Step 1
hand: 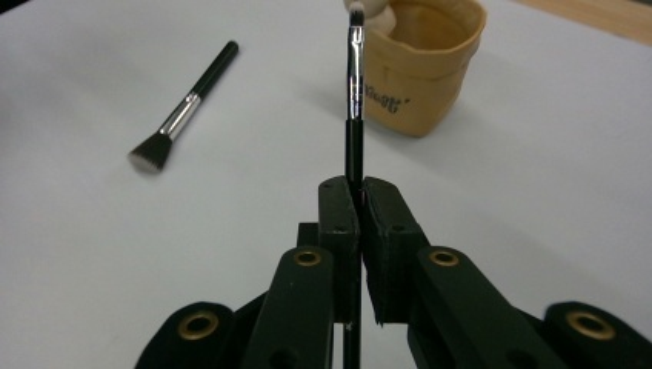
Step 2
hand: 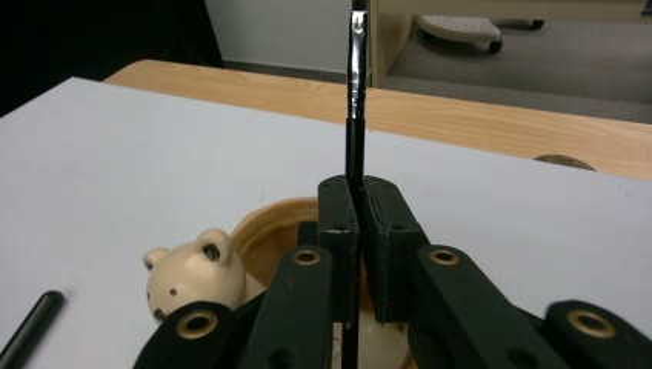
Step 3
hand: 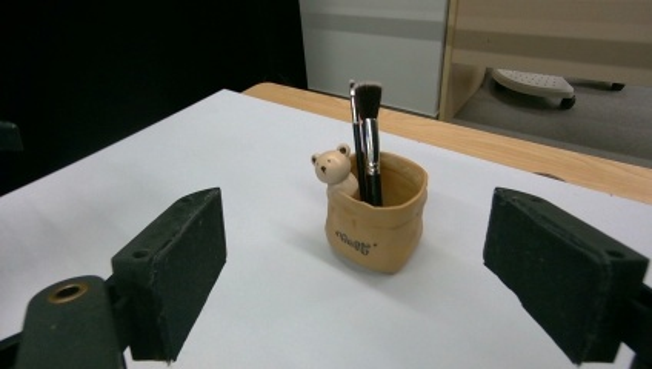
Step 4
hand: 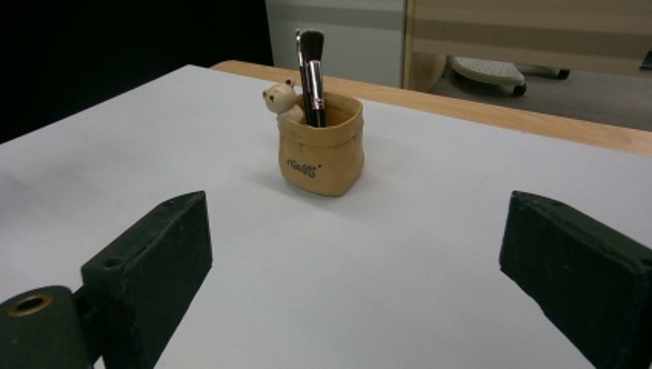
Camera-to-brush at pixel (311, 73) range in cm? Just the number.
31.5
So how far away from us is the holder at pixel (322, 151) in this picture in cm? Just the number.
28.6
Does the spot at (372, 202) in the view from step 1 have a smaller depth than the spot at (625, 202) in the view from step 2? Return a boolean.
true
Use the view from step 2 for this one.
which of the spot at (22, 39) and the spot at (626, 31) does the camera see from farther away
spot at (626, 31)
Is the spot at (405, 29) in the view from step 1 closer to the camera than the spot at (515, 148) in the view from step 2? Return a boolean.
true
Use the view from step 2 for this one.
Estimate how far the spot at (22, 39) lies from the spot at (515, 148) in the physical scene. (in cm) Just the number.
116.3
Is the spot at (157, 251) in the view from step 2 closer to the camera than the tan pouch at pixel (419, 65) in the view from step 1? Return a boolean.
true
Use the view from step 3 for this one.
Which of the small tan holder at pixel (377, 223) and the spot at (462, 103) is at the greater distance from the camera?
spot at (462, 103)
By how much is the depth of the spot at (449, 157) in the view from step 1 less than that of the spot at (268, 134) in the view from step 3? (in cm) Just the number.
24.9
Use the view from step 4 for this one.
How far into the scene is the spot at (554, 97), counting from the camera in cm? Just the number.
169.0
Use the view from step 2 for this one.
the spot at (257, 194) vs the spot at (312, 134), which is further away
spot at (312, 134)
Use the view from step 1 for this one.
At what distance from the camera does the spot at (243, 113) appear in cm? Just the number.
27.6
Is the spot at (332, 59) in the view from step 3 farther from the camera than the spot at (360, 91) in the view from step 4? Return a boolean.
true
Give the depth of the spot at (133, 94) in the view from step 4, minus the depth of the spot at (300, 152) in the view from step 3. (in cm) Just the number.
13.2
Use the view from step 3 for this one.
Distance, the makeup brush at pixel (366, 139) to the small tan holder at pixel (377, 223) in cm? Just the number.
7.4
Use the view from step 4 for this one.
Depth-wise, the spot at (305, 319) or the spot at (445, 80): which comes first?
spot at (305, 319)
